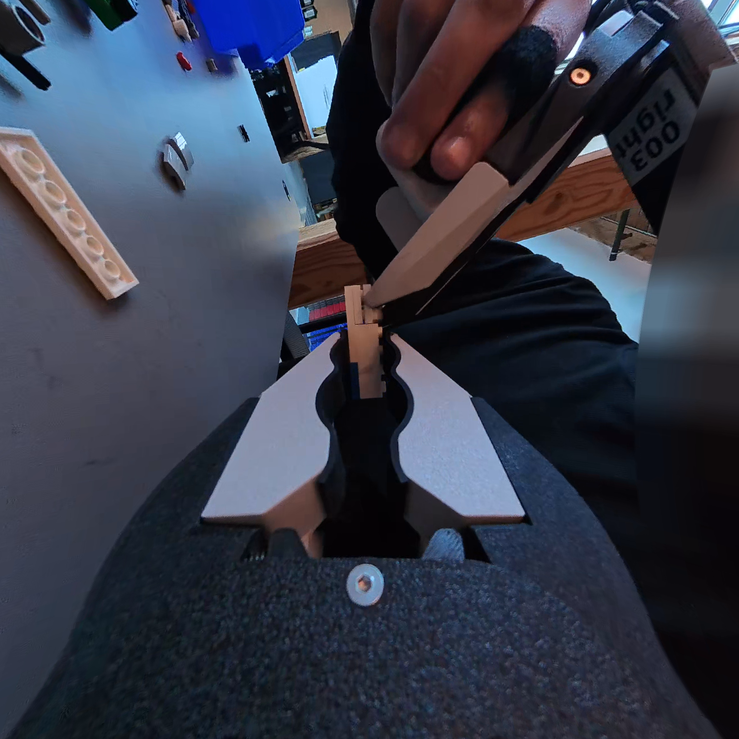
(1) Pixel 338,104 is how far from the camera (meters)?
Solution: 0.211 m
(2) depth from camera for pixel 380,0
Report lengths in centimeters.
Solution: 12.7 cm
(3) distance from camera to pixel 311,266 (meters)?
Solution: 0.862 m
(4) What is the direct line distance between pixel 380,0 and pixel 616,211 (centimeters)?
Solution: 107.8 cm
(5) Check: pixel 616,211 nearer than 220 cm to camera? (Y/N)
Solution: Y
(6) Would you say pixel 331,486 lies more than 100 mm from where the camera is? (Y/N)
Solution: N
